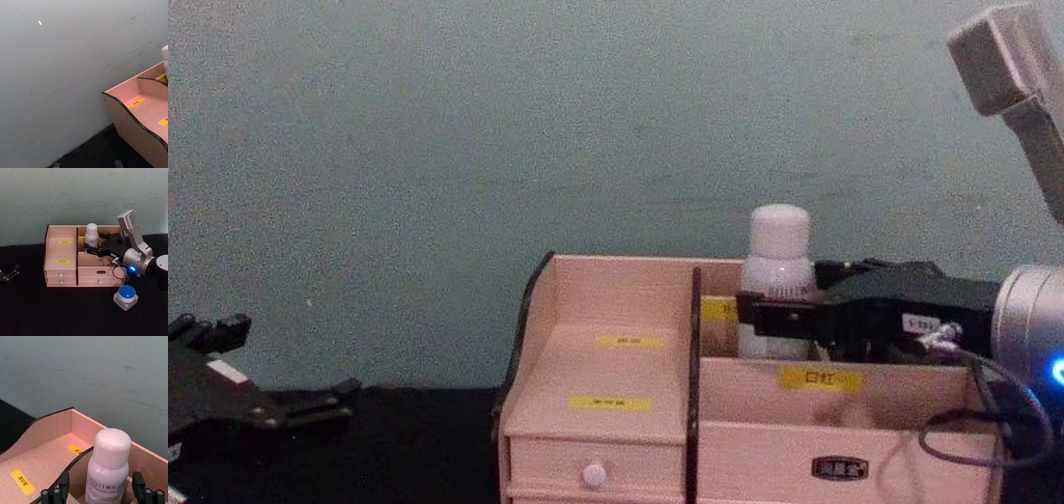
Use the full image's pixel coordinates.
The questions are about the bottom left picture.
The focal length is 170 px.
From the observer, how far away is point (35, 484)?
0.24m

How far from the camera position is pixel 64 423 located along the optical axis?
333 mm

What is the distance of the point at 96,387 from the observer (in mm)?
367

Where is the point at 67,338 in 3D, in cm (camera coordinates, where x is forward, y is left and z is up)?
(36.8, 3.4, 17.6)

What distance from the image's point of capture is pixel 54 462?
278 millimetres

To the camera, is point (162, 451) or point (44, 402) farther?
point (44, 402)

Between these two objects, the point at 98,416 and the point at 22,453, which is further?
the point at 98,416

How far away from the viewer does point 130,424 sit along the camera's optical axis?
0.34m

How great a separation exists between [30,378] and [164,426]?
0.40 metres

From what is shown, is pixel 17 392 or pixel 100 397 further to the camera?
pixel 17 392

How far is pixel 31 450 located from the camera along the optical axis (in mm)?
300

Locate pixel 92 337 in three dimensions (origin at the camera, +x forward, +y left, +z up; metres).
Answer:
(0.328, -0.017, 0.159)

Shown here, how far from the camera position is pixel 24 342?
46.7 cm

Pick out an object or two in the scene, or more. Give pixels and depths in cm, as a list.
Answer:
- upright tall white cylindrical bottle (107,468): 15.9 cm

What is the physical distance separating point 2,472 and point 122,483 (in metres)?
0.18

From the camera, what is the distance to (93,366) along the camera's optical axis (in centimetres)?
35.2

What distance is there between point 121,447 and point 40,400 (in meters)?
0.41
